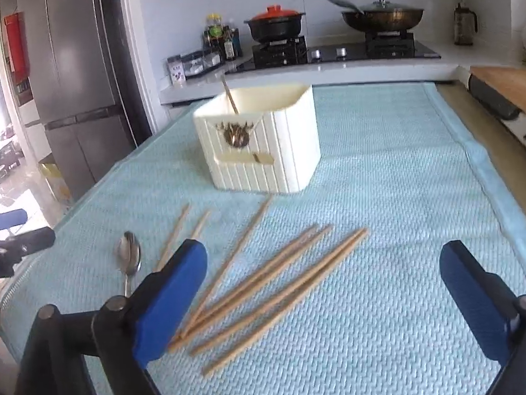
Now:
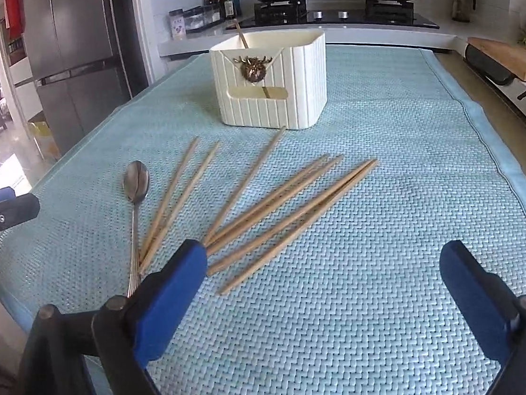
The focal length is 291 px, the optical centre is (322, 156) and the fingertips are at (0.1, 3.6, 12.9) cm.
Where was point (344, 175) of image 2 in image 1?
[332, 248]
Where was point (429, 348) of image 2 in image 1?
out of view
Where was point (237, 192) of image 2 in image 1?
[224, 268]
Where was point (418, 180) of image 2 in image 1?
[411, 251]
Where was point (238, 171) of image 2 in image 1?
[225, 245]
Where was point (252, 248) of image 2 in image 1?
[235, 329]
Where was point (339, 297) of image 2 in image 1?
[317, 385]
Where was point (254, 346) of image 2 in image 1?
out of view
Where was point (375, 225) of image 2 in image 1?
[361, 306]
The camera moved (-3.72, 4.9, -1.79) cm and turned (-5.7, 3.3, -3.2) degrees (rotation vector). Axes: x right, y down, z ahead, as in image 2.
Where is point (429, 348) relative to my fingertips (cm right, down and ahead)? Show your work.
Same point in image 1: out of view, so can't triangulate
Depth ≈ 16.4 cm
Right of the camera ≈ 7.7 cm
Down from the camera ≈ 13.8 cm
Offset = (right, down, depth) − fingertips = (7.7, 13.8, 16.4) − (0.1, 3.6, 12.9) = (7.6, 10.2, 3.5) cm
If I closed now, would that point be between the fingertips? no
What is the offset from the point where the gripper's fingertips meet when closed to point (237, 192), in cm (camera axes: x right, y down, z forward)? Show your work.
Same point in image 1: (224, 268)
Lens distortion: too large to triangulate
Depth ≈ 30.3 cm
Right of the camera ≈ -9.1 cm
Down from the camera ≈ 3.9 cm
Offset = (right, down, depth) − fingertips = (-9.1, 3.9, 30.3) − (0.1, 3.6, 12.9) = (-9.2, 0.3, 17.4) cm
If I closed now, would that point be between the fingertips? no
